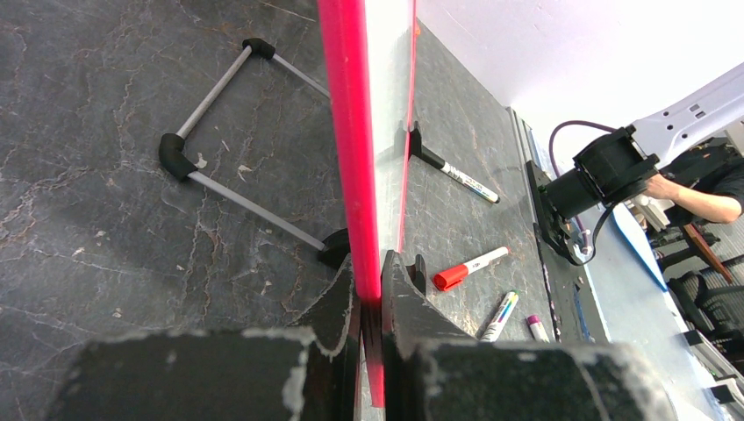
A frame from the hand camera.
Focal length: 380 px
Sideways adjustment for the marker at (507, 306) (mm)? 114 mm right, roughly.
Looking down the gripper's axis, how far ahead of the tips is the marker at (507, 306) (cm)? 6.5 cm forward.
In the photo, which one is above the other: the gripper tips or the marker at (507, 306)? The gripper tips appear above the marker at (507, 306) in the photo.
